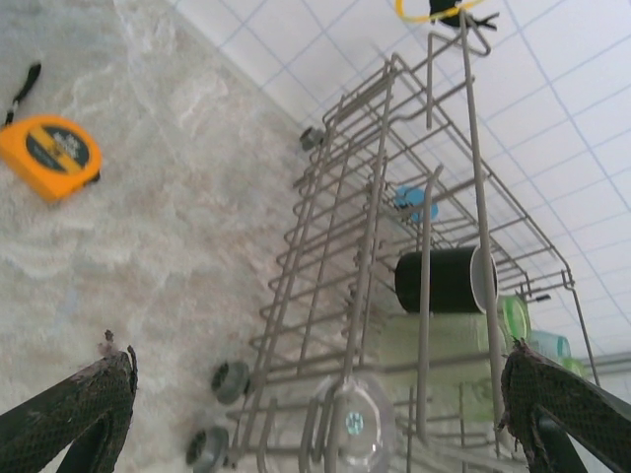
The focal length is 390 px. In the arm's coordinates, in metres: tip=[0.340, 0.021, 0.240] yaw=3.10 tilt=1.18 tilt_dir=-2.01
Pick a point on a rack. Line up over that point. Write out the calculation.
Rack: pixel (347, 240)
Going straight down, the gripper lands at: (65, 431)
Offset right in the image ≈ 0.263 m
Offset up in the image ≈ 0.238 m
Image right, in the arm's axes = (cos(yaw), sin(yaw)) = (cos(3.10), sin(3.10)) = (-0.999, 0.042)
Image up, in the arm's axes = (-sin(yaw), cos(yaw)) = (-0.042, -0.999)
Move = offset right × image right + offset up × image up = 0.263 × (-0.999, 0.042) + 0.238 × (-0.042, -0.999) = (-0.273, -0.227) m
Goal = tip + move = (0.340, 0.021) + (-0.273, -0.227) = (0.067, -0.206) m
Distance to move = √((-0.273)² + (-0.227)²) = 0.355 m
Already lined up (within 0.02 m)? 0.355 ≥ 0.02, so no
